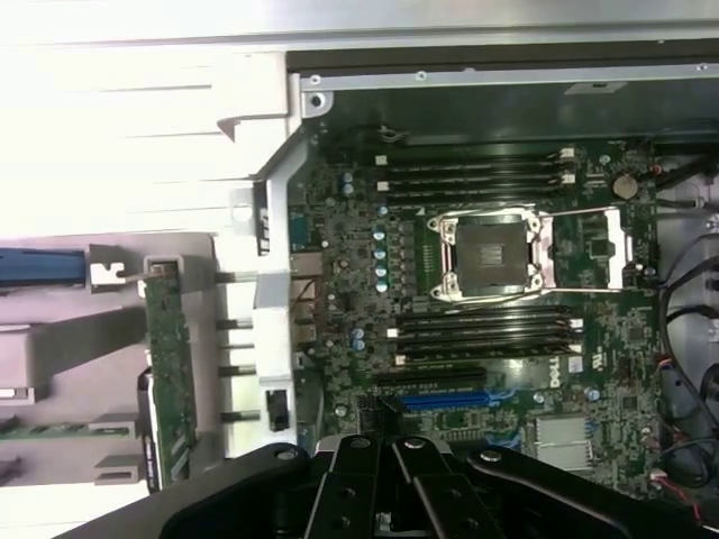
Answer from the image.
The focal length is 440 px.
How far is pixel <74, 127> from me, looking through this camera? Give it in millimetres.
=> 369mm
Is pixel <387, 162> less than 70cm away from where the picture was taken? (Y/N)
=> Y
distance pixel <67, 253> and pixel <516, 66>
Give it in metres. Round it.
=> 0.31m
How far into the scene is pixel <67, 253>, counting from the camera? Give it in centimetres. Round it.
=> 31cm
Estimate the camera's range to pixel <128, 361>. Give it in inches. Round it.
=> 15in
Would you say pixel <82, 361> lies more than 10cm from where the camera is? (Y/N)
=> Y
